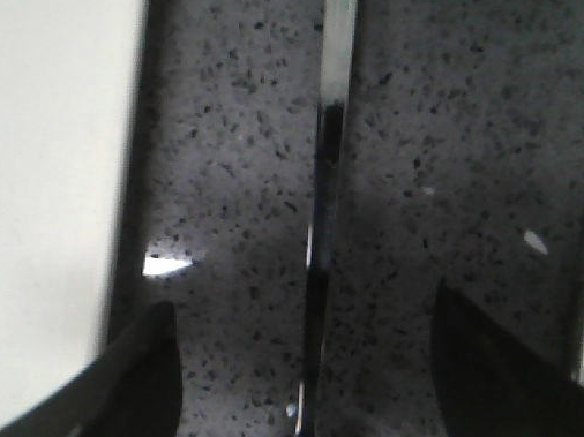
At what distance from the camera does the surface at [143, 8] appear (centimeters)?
13.9 centimeters
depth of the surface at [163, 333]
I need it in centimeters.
10.0 centimeters
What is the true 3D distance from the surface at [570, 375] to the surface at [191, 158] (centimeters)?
11.4 centimeters
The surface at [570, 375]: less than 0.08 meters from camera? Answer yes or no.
no
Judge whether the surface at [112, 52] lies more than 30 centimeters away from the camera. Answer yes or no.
no
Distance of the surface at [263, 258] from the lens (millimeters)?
151 millimeters
